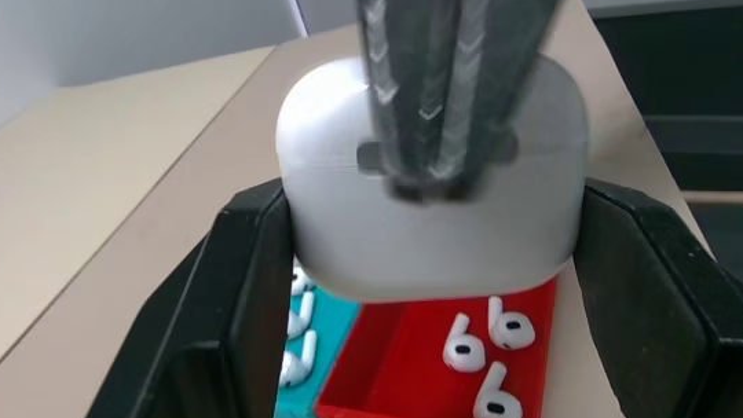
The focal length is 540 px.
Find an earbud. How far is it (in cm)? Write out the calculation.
Pixel: (496, 410)
Opposite edges: (476, 398), (515, 398)
Span in pixels = 515 - 476 = 39 px
Real span: about 1.4 cm
Distance from the camera = focal length * real span / span in pixels = 540 * 1.4 / 39 = 19.4 cm
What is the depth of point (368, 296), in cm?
9.3
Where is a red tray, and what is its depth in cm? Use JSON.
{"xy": [385, 366], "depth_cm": 23.1}
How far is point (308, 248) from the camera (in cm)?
9.1
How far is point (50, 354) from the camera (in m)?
0.292
